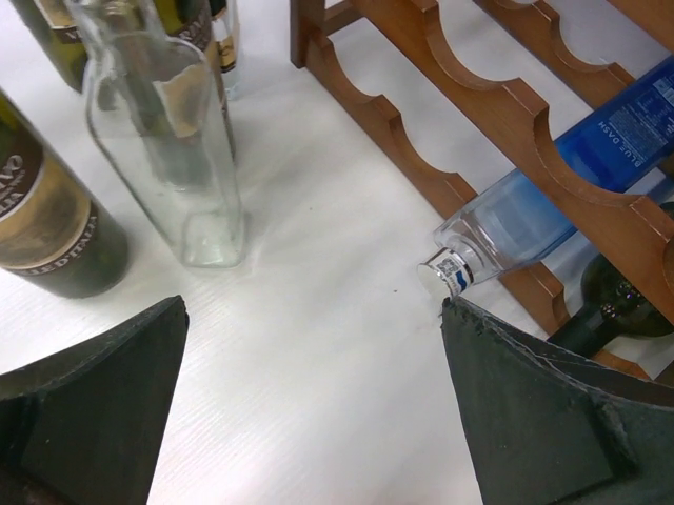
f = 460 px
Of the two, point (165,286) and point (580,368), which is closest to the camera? point (580,368)
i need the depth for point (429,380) around 13.9 inches
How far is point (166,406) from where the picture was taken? around 5.0 inches
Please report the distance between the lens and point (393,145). around 15.6 inches
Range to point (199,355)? around 13.6 inches
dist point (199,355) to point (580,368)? around 11.9 inches
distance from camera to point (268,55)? around 17.8 inches
